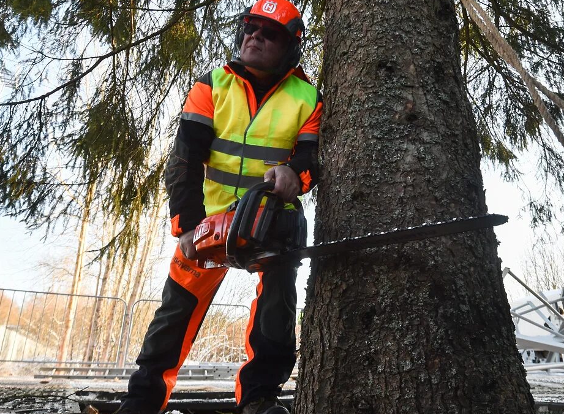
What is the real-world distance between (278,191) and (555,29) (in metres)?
3.01

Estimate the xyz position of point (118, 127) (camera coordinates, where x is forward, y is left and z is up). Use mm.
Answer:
(3507, 1046, 522)

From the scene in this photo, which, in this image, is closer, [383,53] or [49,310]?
[383,53]

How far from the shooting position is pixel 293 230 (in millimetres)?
1661

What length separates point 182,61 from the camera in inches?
151

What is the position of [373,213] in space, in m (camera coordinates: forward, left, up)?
(1.46, -0.26, -0.02)

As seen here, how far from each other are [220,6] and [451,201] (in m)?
2.99

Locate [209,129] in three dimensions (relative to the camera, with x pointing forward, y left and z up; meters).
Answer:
(2.07, 0.28, 0.31)

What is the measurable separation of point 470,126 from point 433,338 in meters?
0.71

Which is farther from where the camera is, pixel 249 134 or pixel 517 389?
pixel 249 134

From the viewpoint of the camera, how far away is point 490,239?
1.45m

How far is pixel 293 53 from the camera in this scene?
2128 mm

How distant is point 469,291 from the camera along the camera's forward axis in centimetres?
133

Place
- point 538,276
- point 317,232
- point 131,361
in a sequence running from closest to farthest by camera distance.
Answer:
point 317,232, point 131,361, point 538,276

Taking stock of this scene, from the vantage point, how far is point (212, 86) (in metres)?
2.12

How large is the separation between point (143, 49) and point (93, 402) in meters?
2.32

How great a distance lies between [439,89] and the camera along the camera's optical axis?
5.23 feet

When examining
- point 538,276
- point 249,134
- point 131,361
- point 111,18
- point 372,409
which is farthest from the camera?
point 538,276

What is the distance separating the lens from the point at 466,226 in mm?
1296

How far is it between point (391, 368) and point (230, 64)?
138 cm

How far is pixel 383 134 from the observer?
154 centimetres

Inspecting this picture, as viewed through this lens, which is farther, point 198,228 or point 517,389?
point 198,228

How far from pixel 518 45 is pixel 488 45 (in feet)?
0.72
